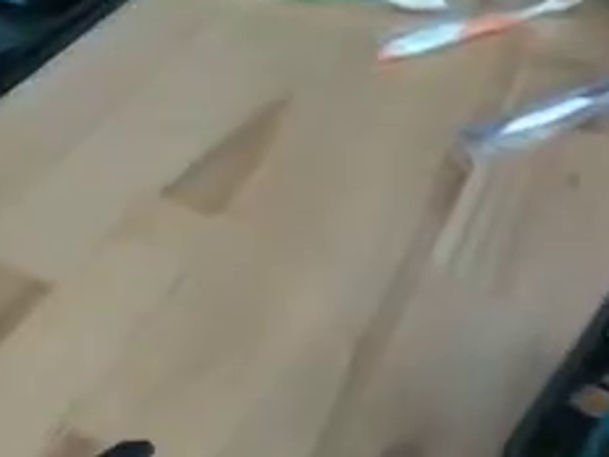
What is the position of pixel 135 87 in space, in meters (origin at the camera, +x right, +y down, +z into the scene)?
(-0.088, -0.072, 0.454)

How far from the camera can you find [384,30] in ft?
1.743

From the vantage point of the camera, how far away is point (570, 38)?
0.554 metres

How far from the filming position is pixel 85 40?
1.574 ft

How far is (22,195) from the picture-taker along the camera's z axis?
380 mm

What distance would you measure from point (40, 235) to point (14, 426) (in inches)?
3.89

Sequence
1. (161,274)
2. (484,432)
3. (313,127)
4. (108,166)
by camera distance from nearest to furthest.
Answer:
1. (484,432)
2. (161,274)
3. (108,166)
4. (313,127)

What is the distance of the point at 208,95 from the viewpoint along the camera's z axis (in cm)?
45.6

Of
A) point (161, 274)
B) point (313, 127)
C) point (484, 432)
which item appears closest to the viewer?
point (484, 432)

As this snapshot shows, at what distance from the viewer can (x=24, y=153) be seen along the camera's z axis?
40.2cm

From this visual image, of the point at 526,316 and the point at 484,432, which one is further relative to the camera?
the point at 526,316

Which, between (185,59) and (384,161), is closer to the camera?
(384,161)

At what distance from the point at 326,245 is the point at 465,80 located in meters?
0.173

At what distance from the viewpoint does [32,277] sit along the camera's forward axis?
0.345m

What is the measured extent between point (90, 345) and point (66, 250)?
53mm

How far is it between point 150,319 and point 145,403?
4.1 centimetres

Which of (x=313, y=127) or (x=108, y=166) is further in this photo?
(x=313, y=127)

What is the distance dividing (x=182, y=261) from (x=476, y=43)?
0.866 feet

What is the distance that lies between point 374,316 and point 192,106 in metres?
0.162

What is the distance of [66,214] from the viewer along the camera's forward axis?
0.375 metres

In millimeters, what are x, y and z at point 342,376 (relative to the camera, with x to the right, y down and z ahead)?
(15, 58, 325)

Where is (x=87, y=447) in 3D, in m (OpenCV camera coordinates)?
(-0.075, 0.076, 0.288)

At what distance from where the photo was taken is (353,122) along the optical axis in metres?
0.454
